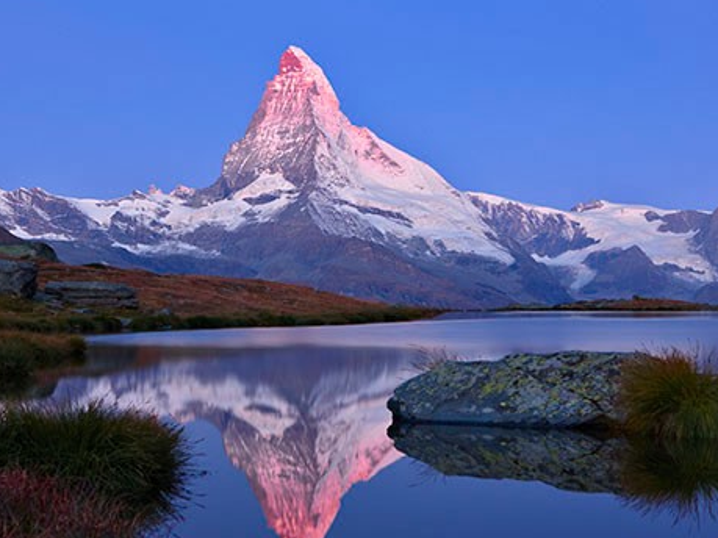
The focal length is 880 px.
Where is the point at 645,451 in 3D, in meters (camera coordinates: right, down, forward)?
(5.58, 3.56, 16.84)

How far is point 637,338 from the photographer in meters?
63.7

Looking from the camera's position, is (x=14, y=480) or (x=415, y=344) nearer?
(x=14, y=480)

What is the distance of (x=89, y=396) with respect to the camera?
26365mm

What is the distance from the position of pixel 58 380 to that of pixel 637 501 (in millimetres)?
24501

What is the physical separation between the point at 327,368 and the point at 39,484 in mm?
27886

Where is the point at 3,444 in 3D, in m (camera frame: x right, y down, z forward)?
(-5.41, 2.69, 13.57)

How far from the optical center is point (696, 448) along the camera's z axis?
668 inches

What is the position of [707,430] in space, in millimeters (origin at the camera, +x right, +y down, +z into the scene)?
(7295, 3387, 18005)

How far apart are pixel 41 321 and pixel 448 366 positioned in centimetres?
4979

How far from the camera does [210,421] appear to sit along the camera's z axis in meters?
22.2

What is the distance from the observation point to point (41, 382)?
3147cm

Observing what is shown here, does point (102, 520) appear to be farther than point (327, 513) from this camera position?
No

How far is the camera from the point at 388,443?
18636 mm

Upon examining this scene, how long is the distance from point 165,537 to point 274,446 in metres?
7.08

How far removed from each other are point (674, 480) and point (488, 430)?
6.29 m

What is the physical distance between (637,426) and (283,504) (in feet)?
30.2

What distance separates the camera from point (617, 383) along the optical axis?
66.9 feet

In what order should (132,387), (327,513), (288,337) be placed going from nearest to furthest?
(327,513), (132,387), (288,337)

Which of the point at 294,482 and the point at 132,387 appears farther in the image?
the point at 132,387

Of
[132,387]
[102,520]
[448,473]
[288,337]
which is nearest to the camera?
[102,520]

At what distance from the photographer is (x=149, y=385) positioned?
30803mm

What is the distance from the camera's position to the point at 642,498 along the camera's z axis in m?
13.0
